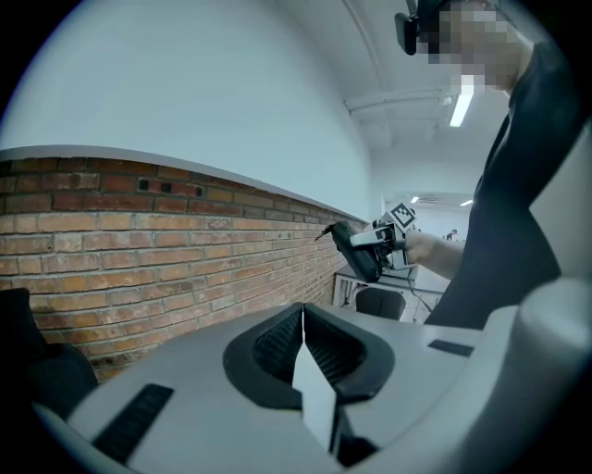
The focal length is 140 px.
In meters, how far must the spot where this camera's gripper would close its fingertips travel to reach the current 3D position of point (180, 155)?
0.450

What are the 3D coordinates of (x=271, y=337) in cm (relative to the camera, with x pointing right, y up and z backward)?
(-1.6, -5.8, -7.0)

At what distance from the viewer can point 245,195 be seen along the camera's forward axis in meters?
0.613

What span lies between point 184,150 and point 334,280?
1.717 metres

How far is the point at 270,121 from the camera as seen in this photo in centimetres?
49.8

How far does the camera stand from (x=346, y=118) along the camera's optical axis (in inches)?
52.45

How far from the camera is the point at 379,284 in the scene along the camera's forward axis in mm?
1268

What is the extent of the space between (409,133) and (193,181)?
12.689 feet

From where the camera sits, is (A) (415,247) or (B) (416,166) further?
(B) (416,166)

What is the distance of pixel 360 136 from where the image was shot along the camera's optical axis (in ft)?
6.284

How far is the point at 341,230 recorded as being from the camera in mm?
324

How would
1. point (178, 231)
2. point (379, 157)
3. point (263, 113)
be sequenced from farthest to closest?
point (379, 157)
point (263, 113)
point (178, 231)

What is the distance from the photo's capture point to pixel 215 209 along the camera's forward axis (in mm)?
508

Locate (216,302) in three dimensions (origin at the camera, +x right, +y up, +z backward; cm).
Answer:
(-35.4, -28.6, -52.3)

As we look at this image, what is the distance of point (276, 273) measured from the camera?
81.9cm

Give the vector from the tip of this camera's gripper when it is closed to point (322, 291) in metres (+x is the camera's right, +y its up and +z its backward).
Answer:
(0.240, -0.518, -1.278)

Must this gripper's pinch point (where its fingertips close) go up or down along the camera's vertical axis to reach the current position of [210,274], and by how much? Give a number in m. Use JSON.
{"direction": "down", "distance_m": 0.102}

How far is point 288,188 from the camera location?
63.5 centimetres

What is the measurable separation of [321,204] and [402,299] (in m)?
0.990

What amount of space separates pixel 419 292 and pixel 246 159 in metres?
1.800

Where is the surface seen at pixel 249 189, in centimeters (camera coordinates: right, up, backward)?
(-23.4, 22.4, -62.3)

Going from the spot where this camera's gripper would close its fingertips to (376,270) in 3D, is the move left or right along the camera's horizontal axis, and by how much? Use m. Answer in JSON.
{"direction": "right", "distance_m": 0.173}

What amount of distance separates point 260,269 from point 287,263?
8.63 inches

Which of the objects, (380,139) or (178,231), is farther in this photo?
(380,139)

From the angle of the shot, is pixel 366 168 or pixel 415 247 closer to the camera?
pixel 415 247

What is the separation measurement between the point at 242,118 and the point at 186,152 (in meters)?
0.249

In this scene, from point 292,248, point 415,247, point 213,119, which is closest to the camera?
point 415,247
